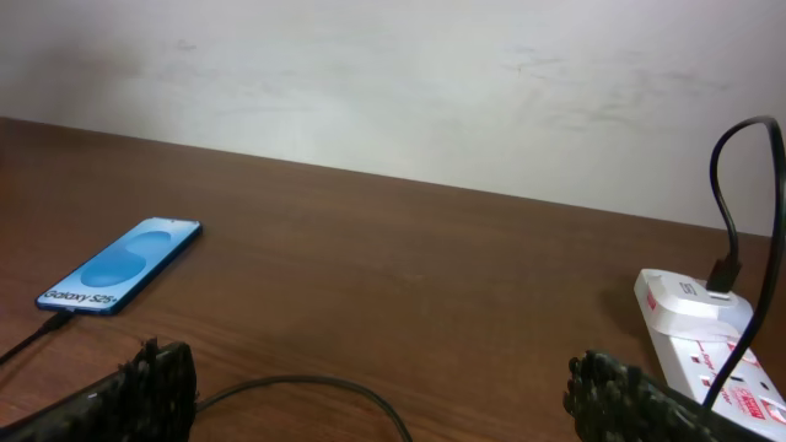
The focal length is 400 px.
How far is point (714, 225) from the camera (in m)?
0.55
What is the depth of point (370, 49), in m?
0.57
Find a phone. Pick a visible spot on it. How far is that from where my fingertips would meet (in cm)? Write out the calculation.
Where the fingertips would meet: at (388, 366), depth ≈ 9.5 cm
Phone: at (102, 286), depth ≈ 36.6 cm
Forward = object depth − fingertip depth = 36.6 − 9.5 = 27.1 cm
Right of the fingertips ≈ -26.6 cm
Down from the fingertips ≈ 2.7 cm
Total distance = √(forward² + right² + down²) = √(27.1² + (-26.6)² + 2.7²) = 38.1 cm
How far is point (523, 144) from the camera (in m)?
0.57
